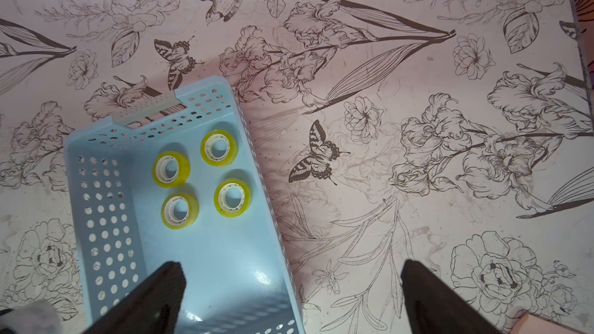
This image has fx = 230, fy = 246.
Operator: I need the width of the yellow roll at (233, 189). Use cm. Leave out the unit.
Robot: 5
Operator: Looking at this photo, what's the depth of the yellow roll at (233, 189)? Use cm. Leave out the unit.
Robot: 33
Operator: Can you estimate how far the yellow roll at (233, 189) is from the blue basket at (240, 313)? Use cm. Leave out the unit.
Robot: 15
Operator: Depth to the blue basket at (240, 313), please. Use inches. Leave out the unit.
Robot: 12
